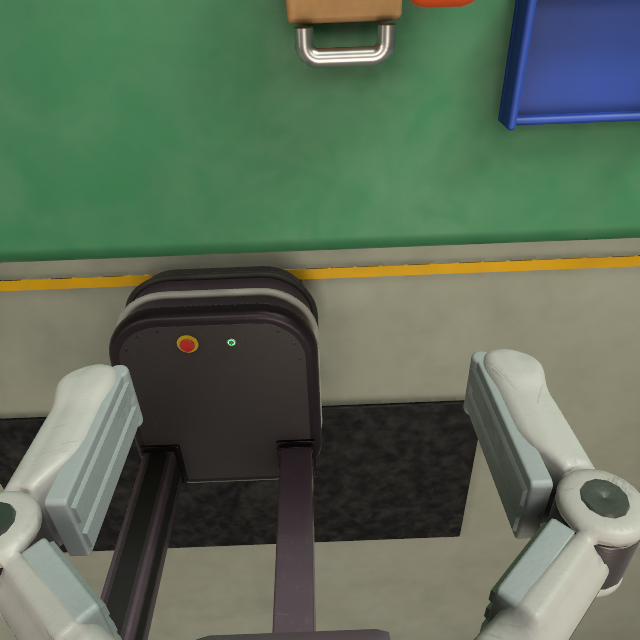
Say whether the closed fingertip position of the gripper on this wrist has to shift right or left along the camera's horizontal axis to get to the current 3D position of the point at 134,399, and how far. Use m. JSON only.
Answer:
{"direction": "left", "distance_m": 0.035}

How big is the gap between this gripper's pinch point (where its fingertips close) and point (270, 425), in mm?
1316

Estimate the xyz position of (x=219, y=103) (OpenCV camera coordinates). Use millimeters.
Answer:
(-73, -157, 405)

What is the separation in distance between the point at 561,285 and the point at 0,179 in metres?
1.401

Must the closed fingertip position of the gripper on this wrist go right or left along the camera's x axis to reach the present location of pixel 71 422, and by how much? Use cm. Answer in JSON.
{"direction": "left", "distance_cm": 4.0}

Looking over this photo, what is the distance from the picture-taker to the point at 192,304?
1.267 metres

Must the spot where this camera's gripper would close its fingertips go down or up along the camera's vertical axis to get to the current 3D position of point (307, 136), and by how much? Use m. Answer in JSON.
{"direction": "up", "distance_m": 0.151}

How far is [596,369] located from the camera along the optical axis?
1.682 m

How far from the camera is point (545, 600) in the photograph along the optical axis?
0.072 m

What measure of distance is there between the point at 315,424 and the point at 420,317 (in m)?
0.424

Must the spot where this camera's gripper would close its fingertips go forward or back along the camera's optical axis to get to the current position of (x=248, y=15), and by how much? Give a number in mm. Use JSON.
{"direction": "forward", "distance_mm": 254}

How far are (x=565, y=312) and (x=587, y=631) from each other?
6.196ft

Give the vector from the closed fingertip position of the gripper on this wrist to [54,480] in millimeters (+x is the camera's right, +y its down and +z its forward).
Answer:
(-39, 12, -29)

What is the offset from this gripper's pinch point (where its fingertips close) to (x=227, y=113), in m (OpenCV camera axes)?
(-0.064, -0.165, 0.290)

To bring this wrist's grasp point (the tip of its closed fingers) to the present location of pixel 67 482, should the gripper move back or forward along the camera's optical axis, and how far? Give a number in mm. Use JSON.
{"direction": "back", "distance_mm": 29}

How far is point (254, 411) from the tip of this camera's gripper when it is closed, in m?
1.284

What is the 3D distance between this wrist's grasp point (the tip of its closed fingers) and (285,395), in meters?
1.243

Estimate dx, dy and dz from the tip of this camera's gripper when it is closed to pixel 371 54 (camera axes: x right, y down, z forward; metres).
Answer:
(0.036, -0.181, 0.233)

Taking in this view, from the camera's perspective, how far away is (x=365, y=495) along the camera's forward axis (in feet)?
6.446

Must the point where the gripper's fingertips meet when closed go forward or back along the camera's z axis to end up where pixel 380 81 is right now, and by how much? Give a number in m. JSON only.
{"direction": "forward", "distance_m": 0.280}
